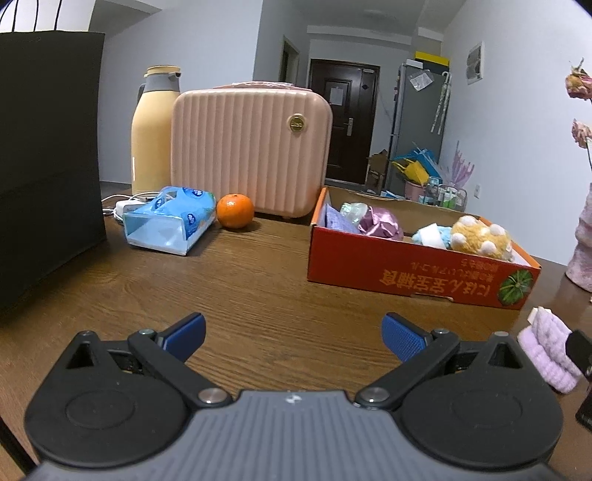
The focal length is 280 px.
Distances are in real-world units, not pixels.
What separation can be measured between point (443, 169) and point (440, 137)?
1.347 feet

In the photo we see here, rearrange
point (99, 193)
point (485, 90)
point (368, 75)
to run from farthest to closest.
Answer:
point (368, 75), point (485, 90), point (99, 193)

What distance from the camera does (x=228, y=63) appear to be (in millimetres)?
2247

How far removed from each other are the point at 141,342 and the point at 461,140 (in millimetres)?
2508

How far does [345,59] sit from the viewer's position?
3709mm

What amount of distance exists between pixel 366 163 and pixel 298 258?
175.01 inches

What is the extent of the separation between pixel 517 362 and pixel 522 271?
0.292 meters

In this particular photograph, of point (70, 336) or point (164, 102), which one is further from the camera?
point (164, 102)

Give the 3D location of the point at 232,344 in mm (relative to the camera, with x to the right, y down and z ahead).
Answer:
(-52, 82, 221)

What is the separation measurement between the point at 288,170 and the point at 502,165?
145.0cm

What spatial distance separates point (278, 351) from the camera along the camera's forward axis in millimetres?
220

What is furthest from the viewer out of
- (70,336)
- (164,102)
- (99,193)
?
(164,102)

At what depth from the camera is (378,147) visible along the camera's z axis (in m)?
4.242

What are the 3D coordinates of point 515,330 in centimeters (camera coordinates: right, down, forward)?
(27.6, 10.5, 25.1)

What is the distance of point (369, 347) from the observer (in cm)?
23.0

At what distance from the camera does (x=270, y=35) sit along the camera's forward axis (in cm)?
232.3

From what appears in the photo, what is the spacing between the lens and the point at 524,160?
95.5 cm

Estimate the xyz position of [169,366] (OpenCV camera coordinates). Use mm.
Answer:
(-37, 35, 70)

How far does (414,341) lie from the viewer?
0.335ft

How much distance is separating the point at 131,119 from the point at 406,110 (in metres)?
3.201

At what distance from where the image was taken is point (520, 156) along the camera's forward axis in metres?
0.997

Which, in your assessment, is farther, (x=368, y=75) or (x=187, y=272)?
(x=368, y=75)

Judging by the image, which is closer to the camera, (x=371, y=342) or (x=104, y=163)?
(x=371, y=342)
